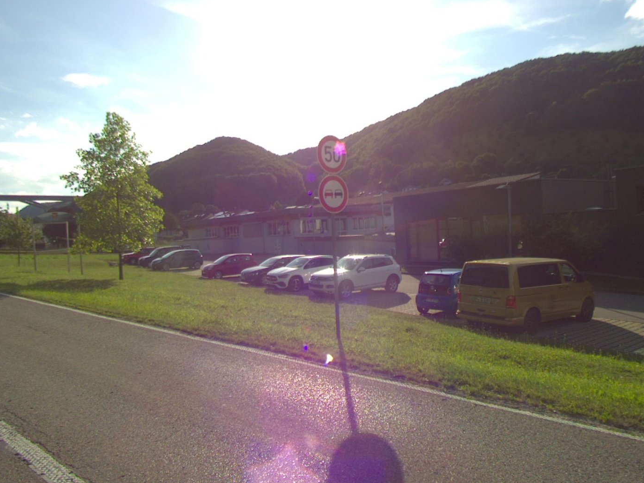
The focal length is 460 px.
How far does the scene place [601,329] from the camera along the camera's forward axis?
1313 cm

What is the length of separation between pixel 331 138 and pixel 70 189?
59.2 feet

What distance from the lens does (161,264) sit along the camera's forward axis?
36538 millimetres

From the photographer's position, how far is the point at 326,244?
151 ft

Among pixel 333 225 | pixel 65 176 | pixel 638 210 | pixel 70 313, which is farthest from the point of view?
pixel 333 225

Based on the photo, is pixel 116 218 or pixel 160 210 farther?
pixel 160 210

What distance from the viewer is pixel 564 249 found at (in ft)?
73.1

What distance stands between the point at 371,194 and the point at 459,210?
23.8 metres

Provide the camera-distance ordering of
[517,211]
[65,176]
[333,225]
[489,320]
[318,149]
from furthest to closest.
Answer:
[333,225] > [517,211] > [65,176] > [489,320] > [318,149]

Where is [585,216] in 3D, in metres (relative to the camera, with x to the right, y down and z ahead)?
(13.14, -1.22, 23.70)

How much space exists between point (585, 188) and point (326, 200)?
2646 centimetres

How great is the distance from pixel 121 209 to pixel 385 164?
63.7 ft

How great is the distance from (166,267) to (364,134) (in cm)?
3282

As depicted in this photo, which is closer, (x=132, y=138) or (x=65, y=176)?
(x=65, y=176)

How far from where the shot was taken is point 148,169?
22.4m

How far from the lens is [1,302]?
10.9 m

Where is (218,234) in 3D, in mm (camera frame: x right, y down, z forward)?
(-14362, -895, 63921)

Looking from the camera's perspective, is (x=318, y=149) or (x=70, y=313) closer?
(x=318, y=149)

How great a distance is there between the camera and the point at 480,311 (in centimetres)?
1284

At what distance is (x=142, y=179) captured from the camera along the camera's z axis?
23.5 metres

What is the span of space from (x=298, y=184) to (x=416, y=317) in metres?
8.57

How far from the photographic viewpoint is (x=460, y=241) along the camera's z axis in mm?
27047

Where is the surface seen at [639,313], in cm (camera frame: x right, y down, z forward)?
(1012, 224, 1529)
